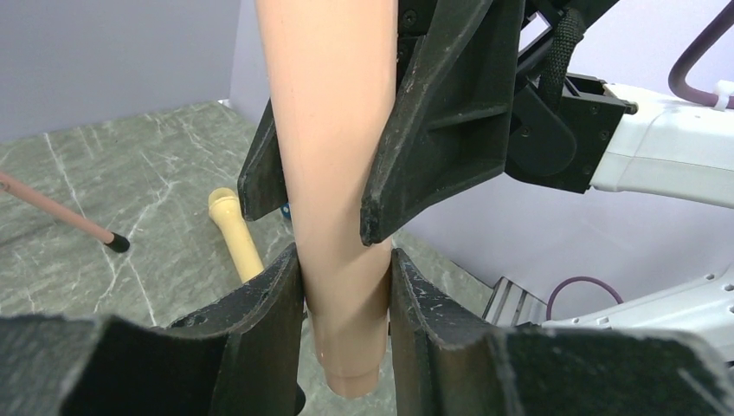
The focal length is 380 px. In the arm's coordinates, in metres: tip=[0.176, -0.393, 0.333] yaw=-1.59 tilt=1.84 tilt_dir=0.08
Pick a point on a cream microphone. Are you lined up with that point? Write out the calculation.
Cream microphone: pixel (225, 214)
Spot straight below the gripper: (350, 254)
Offset right in the image ≈ -0.115 m
Offset up in the image ≈ 0.315 m
Image right, in the arm's axes = (cos(yaw), sin(yaw)) = (cos(-1.59), sin(-1.59)) = (-0.019, -1.000)
Image up, in the arm's axes = (-sin(yaw), cos(yaw)) = (1.000, -0.019)
Move = offset right * image right + offset up * image up = -0.115 * (-0.019, -1.000) + 0.315 * (1.000, -0.019) = (0.317, 0.109) m
New position = tip + move = (0.176, -0.393) + (0.317, 0.109) = (0.493, -0.284) m
Length of the move = sqrt(0.317^2 + 0.109^2) = 0.335 m
Lined up (within 0.02 m)? 0.335 >= 0.02, so no
